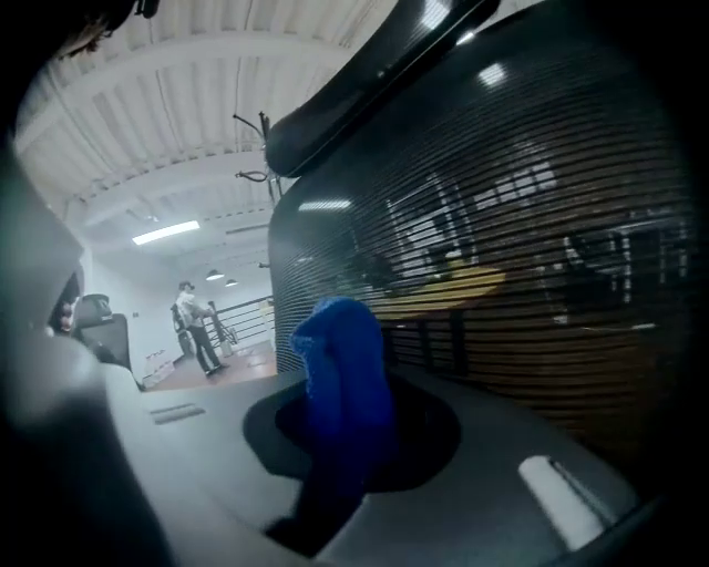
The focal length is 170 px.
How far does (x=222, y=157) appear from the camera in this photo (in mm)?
1575

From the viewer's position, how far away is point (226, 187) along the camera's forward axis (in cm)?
226.8

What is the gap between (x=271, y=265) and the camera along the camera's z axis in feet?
0.981

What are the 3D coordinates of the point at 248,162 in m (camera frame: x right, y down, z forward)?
(-1.483, -1.632, 1.770)

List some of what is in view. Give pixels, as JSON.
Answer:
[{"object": "mesh", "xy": [339, 364]}, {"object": "cloth", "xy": [348, 426]}]

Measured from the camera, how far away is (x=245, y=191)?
8.495 ft

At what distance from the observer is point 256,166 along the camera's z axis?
183.3 cm

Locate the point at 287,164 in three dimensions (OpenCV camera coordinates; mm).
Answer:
(-106, -179, 215)

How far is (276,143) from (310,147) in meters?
0.084

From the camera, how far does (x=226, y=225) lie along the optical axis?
3.331 meters

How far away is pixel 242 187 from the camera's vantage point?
2457mm

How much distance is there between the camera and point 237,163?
1.697 m
